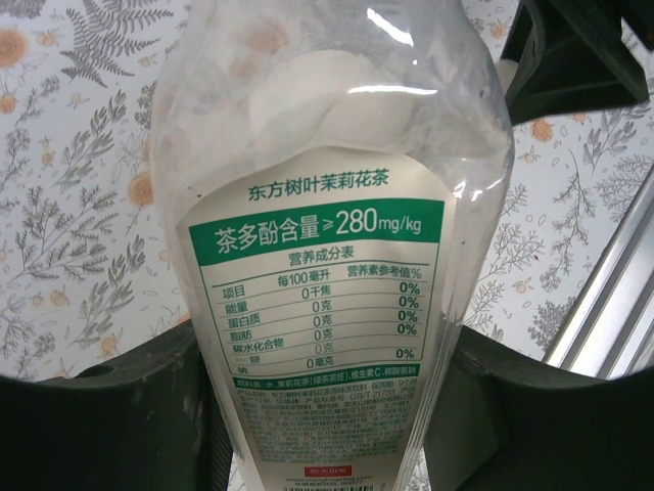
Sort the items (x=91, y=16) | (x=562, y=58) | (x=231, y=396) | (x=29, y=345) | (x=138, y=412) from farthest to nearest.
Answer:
(x=91, y=16)
(x=29, y=345)
(x=562, y=58)
(x=231, y=396)
(x=138, y=412)

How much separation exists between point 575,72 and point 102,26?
41.2cm

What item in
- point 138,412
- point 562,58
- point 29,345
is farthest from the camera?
point 29,345

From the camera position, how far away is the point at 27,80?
15.01 inches

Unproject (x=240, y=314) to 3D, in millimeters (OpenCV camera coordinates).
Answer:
(-15, 12, 71)

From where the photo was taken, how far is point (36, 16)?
39.1cm

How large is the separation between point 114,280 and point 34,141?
15.7cm

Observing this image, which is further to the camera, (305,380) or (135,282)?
(135,282)

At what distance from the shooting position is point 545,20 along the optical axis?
0.577ft

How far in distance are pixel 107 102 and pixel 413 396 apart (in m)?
0.403

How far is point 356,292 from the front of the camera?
0.230ft

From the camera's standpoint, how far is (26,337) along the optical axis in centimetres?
34.5

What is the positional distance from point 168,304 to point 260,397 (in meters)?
0.293

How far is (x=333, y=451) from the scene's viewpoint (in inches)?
3.55

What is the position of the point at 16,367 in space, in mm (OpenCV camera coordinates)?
(-264, 104, 341)

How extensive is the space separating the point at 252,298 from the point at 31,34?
1.552ft

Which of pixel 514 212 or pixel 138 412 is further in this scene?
pixel 514 212

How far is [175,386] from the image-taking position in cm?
7.7

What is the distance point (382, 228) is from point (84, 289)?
36.2 cm

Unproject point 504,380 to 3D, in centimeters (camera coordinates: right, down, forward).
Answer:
(2.9, 2.2, 6.5)

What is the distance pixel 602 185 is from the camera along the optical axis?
0.356 m

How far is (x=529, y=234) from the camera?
1.150 ft

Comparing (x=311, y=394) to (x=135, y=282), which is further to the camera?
(x=135, y=282)
